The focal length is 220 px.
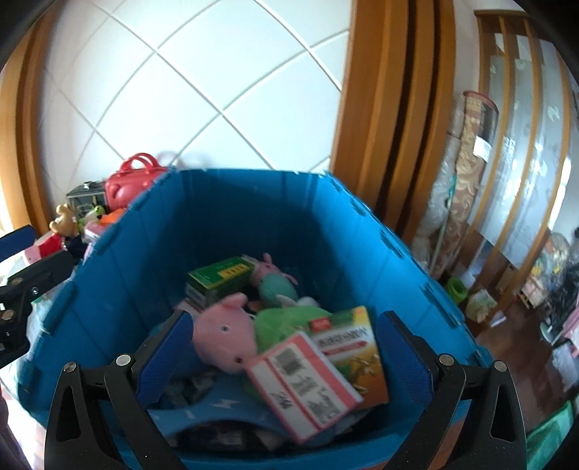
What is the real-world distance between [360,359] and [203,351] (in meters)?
0.206

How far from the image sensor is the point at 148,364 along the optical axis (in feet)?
0.210

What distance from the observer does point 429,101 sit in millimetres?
623

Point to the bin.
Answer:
[145, 275]

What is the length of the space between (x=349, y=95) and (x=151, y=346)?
836mm

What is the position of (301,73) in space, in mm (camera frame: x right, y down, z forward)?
(62, -649, 642)

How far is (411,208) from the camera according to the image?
0.869 m

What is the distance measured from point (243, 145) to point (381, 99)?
0.540 metres

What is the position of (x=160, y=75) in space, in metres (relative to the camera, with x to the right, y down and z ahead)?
(-0.466, -0.648, 0.546)

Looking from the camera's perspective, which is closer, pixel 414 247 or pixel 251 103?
pixel 251 103

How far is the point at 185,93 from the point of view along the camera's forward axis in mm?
616

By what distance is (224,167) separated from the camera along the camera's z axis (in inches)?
31.90

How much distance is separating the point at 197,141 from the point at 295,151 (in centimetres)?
38.3

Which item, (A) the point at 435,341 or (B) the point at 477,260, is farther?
(B) the point at 477,260

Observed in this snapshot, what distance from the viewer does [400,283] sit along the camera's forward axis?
262 millimetres

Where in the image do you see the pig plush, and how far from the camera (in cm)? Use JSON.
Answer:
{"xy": [224, 336], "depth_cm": 26.2}

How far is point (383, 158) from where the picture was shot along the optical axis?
734 millimetres

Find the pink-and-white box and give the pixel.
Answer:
(304, 383)

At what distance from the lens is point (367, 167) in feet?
2.461

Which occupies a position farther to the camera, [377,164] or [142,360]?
[377,164]

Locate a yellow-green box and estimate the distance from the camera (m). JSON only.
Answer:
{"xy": [347, 333], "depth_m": 0.281}
